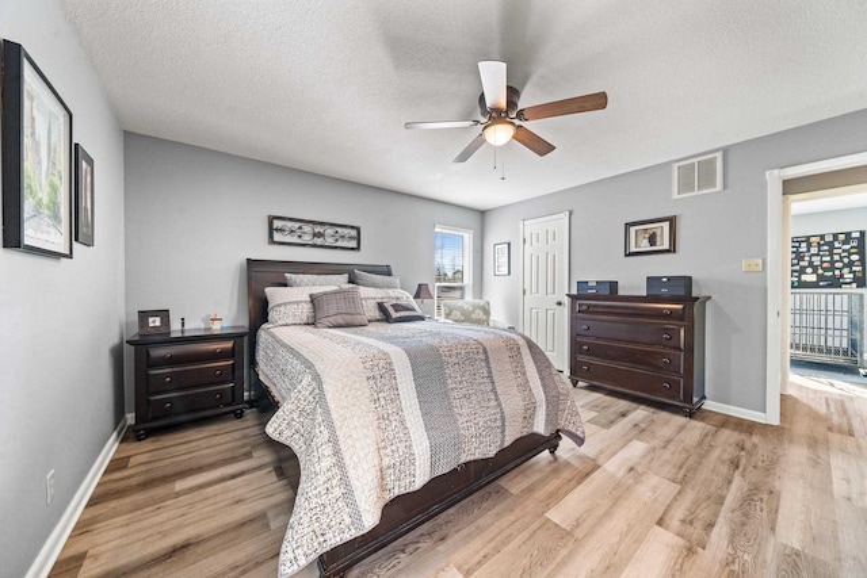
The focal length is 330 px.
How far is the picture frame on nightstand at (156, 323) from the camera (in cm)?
268.2
